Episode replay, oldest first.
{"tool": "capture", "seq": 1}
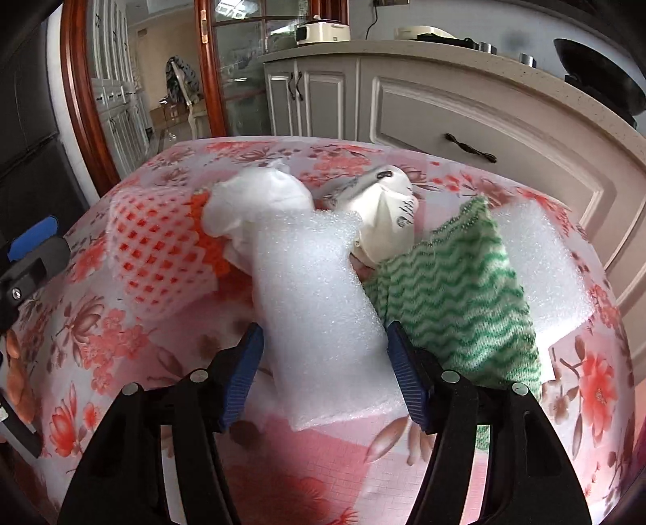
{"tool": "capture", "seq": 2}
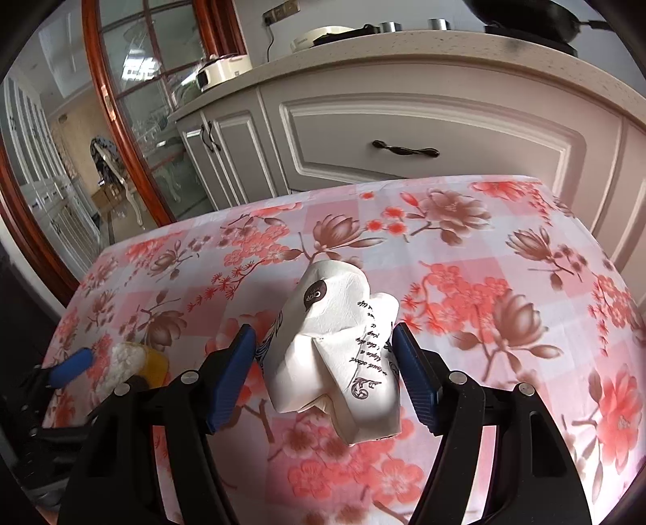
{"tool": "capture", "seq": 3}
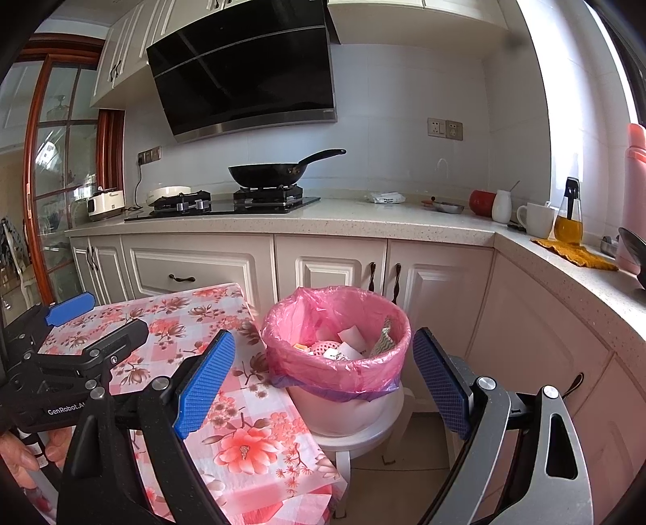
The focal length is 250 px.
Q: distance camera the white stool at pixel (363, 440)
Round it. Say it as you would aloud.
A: thirty-nine centimetres
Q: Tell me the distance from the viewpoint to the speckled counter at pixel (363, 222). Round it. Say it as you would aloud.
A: fifty-six centimetres
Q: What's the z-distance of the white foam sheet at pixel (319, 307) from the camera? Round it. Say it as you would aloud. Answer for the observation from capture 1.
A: eleven centimetres
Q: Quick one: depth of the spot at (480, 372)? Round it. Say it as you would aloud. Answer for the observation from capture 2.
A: twelve centimetres
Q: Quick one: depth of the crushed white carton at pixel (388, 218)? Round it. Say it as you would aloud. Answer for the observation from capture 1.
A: sixteen centimetres
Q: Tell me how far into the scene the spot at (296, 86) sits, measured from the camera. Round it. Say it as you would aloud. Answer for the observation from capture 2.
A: forty-three centimetres
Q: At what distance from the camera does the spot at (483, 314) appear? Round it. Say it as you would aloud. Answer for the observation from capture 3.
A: fifty-nine centimetres
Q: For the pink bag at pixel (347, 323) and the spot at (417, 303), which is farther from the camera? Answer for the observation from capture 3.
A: the spot at (417, 303)
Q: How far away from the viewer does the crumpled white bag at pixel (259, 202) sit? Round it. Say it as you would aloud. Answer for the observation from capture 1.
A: thirteen centimetres
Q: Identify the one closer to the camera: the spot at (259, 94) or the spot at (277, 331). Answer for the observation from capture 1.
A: the spot at (277, 331)
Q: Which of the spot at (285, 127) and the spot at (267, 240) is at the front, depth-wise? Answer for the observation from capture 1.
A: the spot at (267, 240)
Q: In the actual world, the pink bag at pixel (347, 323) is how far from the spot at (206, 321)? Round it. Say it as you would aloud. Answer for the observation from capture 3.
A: thirty-two centimetres
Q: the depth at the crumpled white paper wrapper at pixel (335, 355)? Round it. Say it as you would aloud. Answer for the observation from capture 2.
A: nine centimetres
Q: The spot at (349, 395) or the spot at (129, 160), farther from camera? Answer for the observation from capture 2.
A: the spot at (129, 160)
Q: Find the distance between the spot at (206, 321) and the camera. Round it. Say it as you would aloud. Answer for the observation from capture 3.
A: fifty-one centimetres
